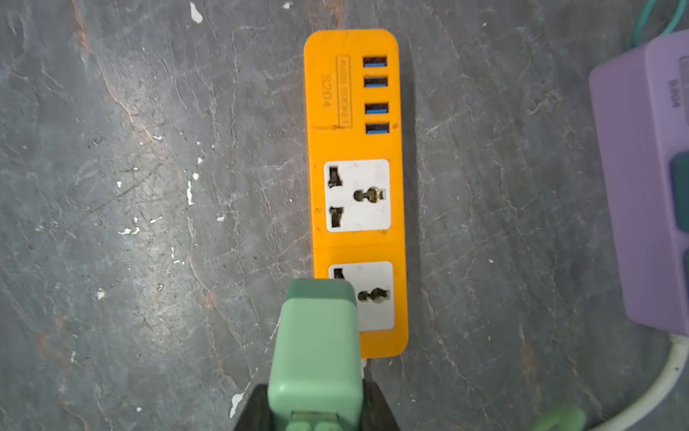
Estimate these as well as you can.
[INFO] the plug at column 318, row 347 distance to camera: 0.083 metres
[INFO] nearer of the bench at column 85, row 198 and the spot at column 634, row 86: The bench at column 85, row 198
[INFO] the orange power strip at column 356, row 247 depth: 0.154 metres
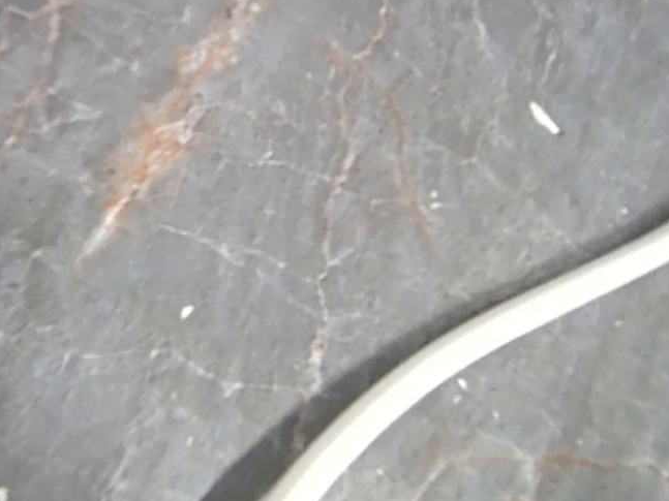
[INFO] the spot at column 196, row 436 distance to camera: 0.127 metres
[INFO] nearer of the spot at column 356, row 163 and the spot at column 639, row 28: The spot at column 356, row 163
[INFO] the spot at column 189, row 431 depth: 0.127 metres
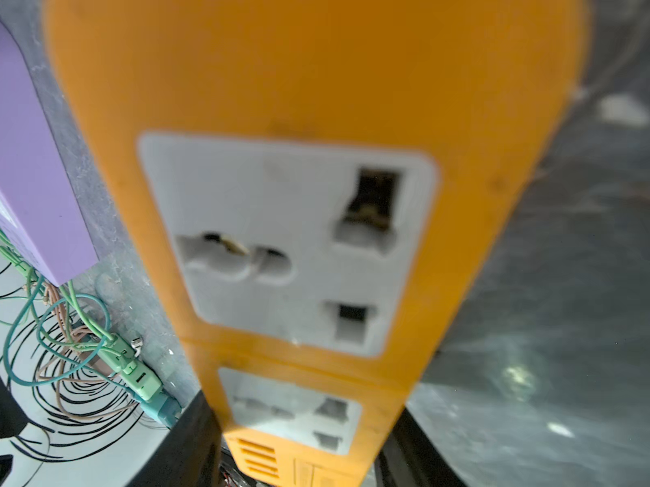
[INFO] the green plugs at column 140, row 380 distance to camera: 0.329 metres
[INFO] nearer of the spot at column 11, row 101 and the spot at column 209, row 426: The spot at column 209, row 426
[INFO] the spot at column 266, row 447 depth: 0.083 metres
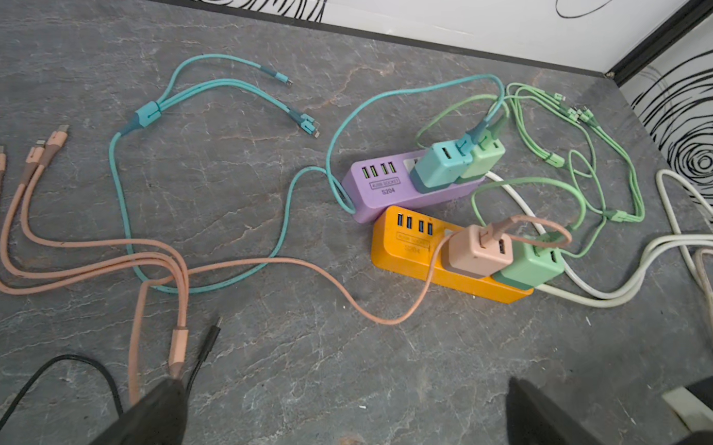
[INFO] the orange power strip at column 412, row 251 distance to camera: 0.316 metres
[INFO] nearer of the spot at column 707, row 47 and the purple power strip at column 384, row 183: The purple power strip at column 384, row 183
[INFO] the spot at column 453, row 75 depth: 0.498 metres
